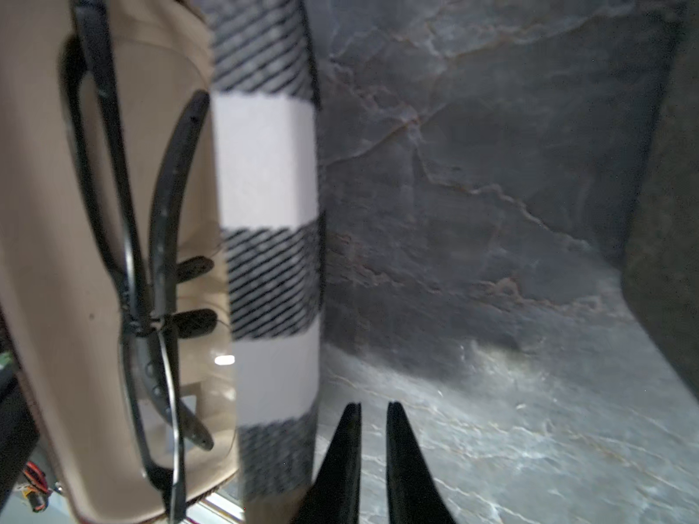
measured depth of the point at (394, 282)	96 mm
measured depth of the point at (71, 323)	79 mm
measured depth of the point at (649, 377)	80 mm
